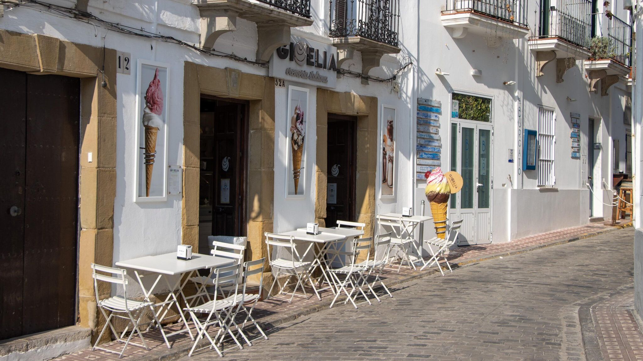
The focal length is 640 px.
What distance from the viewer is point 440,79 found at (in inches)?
524

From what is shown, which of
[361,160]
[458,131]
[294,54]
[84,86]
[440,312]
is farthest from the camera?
[458,131]

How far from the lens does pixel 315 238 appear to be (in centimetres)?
891

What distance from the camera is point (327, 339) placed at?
6.94m

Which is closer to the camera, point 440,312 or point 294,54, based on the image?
point 440,312

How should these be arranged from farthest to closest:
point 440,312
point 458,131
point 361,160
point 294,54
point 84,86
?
point 458,131 > point 361,160 > point 294,54 > point 440,312 > point 84,86

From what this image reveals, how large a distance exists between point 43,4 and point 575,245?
42.2 ft

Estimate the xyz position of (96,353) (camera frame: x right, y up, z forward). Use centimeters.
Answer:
(-225, -174, 638)

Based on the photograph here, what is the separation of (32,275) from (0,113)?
5.36 feet

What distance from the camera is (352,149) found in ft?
37.9

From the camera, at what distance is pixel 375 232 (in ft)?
37.8

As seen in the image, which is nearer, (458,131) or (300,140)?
(300,140)

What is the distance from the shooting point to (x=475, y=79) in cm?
1427

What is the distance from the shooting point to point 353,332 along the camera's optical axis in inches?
284

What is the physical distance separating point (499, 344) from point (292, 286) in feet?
12.3

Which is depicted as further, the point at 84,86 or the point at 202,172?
the point at 202,172

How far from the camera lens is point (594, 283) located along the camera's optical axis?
10219mm

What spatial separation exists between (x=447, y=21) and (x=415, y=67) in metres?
1.49

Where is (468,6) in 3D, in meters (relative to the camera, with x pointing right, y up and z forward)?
(3.07, 3.65, 13.34)

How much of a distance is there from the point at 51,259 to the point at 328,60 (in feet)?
18.0

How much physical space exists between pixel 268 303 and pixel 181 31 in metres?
3.75

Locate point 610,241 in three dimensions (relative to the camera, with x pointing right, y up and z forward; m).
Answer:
(7.23, -1.52, 15.94)

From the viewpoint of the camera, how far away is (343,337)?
23.0 feet
